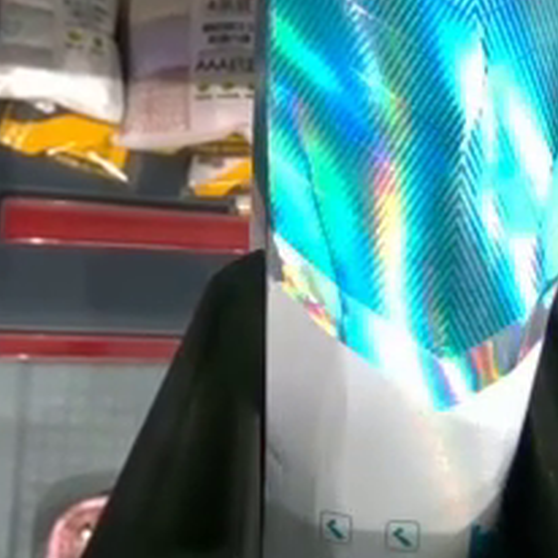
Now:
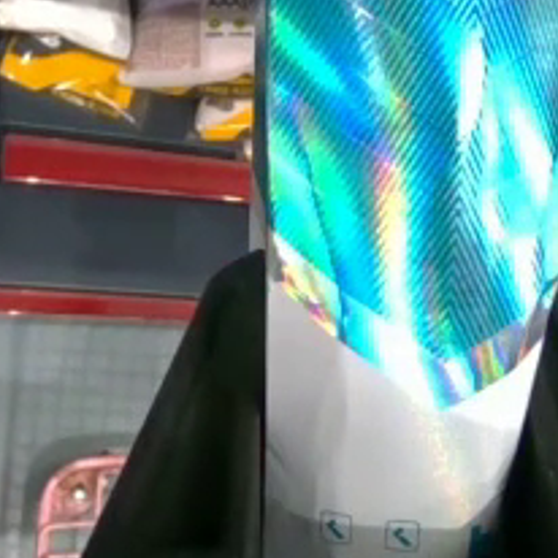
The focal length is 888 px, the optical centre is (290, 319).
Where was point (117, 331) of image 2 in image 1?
[121, 372]
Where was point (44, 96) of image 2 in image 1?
[40, 159]
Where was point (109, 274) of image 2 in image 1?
[112, 317]
